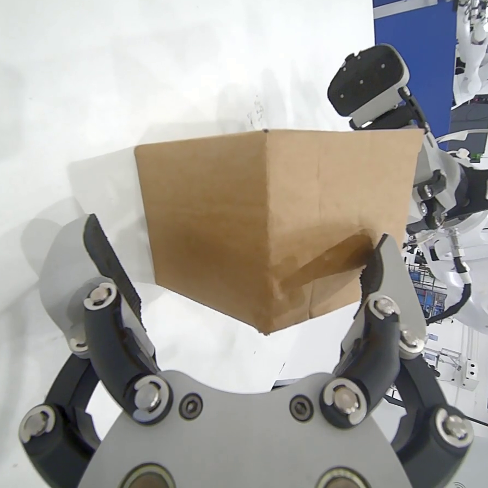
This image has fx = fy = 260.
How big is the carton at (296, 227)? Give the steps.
True size ≈ 13.7 cm
Edge pixels: (150, 245), (406, 215)
Size in the image = √((406 − 150)² + (245 − 215)²) = 258 px
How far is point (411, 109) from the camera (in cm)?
19.7
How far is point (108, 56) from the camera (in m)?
0.117
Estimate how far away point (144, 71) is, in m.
0.132
